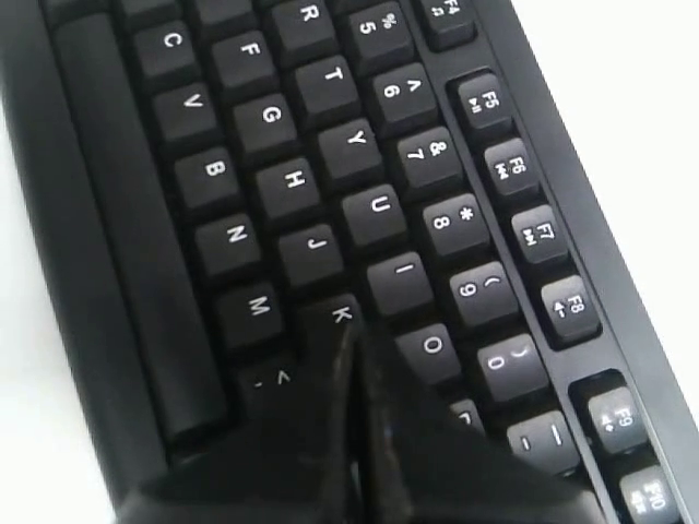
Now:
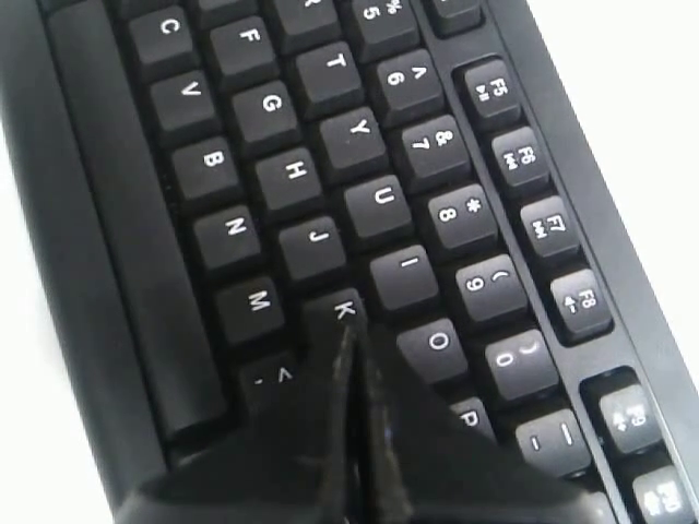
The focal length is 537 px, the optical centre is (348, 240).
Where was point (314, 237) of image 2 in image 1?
[312, 244]
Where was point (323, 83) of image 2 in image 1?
[321, 95]
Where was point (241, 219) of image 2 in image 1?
[242, 227]
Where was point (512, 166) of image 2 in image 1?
[504, 176]
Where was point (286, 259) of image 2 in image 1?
[285, 265]
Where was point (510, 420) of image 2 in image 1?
[502, 421]
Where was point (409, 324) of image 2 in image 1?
[403, 329]
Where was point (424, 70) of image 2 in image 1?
[419, 83]
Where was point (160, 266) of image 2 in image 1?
[162, 273]
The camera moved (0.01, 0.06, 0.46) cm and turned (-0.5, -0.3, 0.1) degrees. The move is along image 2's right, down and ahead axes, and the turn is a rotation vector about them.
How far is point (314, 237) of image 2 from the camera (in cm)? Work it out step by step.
Match in image 1: (312, 244)
Lens distortion: small
With the camera's turn undone = (312, 244) rotated by (0.5, 0.3, -0.1) degrees = (315, 239)
Disparity in y = 239 - 237 = 2 px, too small to triangulate
Depth ≈ 13.4 cm
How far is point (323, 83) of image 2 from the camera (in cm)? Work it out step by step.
Match in image 1: (321, 95)
Lens distortion: small
With the camera's turn undone = (321, 95) rotated by (0.5, 0.3, -0.1) degrees = (323, 90)
Disparity in y = 90 - 83 = 7 px, too small to triangulate
Depth ≈ 14.0 cm
